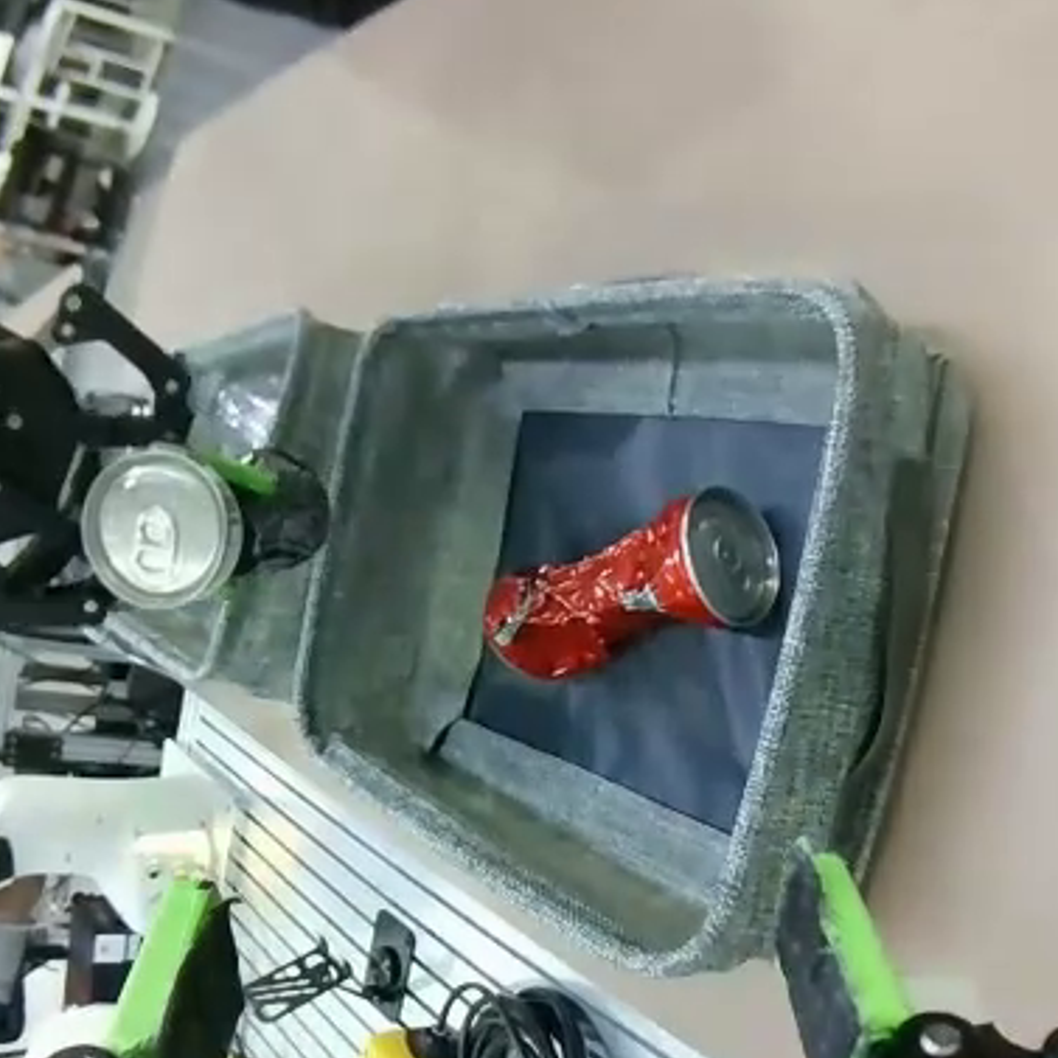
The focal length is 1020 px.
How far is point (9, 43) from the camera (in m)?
4.48
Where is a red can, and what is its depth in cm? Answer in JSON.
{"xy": [632, 587], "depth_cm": 37.7}
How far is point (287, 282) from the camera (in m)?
0.81
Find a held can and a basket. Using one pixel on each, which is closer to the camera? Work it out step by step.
Held can: at (158, 526), depth: about 33.7 cm
Basket: at (812, 711), depth: about 29.2 cm
Comparison: 29.2 < 33.7
Answer: basket
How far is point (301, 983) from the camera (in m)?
0.77
